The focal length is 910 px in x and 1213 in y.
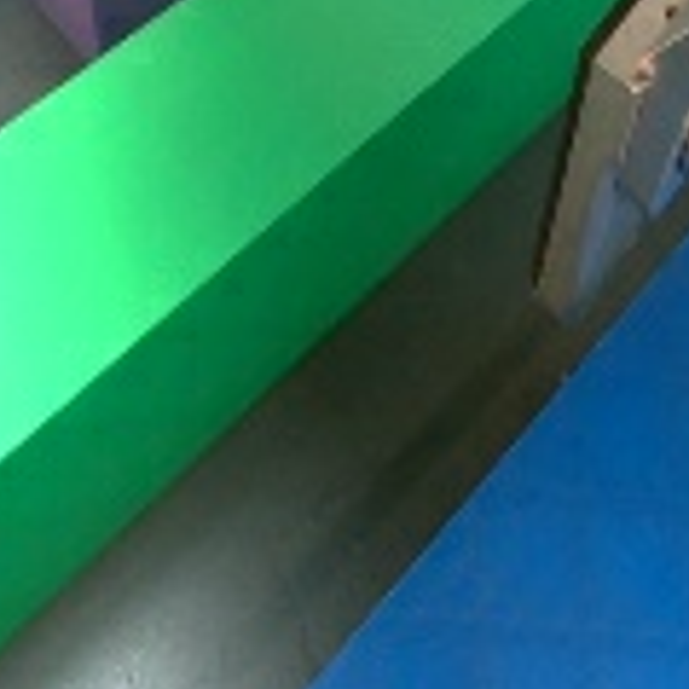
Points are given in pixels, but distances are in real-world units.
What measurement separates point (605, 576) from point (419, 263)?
0.073m

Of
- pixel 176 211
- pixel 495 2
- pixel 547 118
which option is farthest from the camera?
pixel 547 118

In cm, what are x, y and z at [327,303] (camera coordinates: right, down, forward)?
(-0.3, -0.6, 16.1)

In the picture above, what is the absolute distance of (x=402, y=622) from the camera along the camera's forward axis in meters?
0.109

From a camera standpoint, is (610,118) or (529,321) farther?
(529,321)

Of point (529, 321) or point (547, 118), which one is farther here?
point (547, 118)

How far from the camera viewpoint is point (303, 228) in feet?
0.459

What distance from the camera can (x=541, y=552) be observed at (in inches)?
4.48

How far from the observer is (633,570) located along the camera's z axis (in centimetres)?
11.4

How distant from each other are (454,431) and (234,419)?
0.039 meters

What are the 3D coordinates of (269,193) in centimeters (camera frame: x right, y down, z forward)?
(-1.1, -1.7, 13.4)

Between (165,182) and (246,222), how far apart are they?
1.4cm

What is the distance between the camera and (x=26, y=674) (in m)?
0.141

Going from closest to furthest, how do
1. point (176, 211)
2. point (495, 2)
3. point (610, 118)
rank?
point (610, 118) → point (176, 211) → point (495, 2)

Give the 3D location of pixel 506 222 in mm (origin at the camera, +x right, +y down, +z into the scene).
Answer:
(32, -18, 181)

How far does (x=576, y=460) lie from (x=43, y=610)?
0.084 meters

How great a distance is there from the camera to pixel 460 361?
0.168 meters

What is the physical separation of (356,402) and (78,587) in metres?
0.052

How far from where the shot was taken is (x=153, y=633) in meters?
0.145

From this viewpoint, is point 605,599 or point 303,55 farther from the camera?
point 303,55

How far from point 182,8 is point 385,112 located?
0.037 metres

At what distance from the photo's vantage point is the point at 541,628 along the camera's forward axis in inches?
4.33

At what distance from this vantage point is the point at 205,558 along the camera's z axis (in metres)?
0.150
